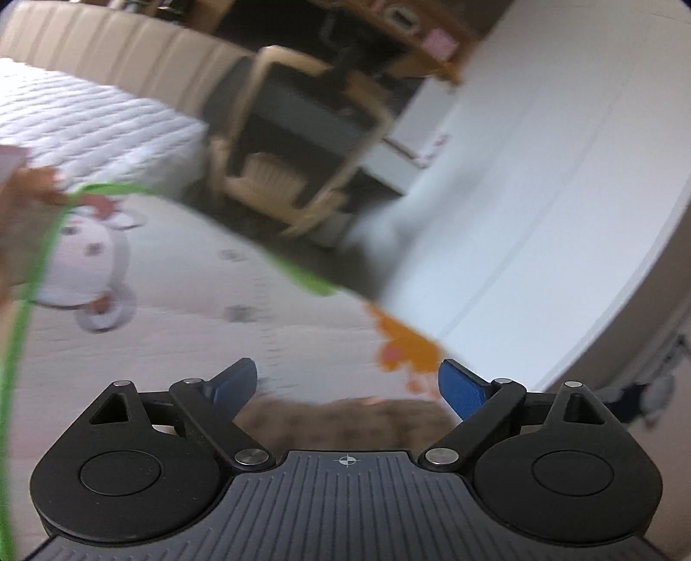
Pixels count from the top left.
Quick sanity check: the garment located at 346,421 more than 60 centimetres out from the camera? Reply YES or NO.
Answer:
NO
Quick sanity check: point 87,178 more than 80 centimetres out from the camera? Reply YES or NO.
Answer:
NO
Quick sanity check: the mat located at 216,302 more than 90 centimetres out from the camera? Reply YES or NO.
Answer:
NO
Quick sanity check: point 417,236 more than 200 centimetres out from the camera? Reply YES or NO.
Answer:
NO
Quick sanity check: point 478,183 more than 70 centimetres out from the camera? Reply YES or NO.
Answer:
YES
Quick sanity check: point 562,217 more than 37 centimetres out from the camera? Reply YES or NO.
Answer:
YES
